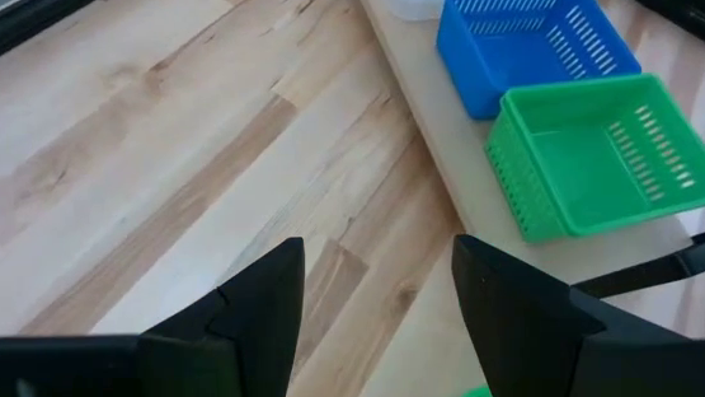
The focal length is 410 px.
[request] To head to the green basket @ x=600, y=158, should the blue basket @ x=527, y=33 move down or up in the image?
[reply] Down
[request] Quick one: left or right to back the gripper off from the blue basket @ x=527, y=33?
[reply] Left
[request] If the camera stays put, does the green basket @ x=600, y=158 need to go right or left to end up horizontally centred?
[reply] Left
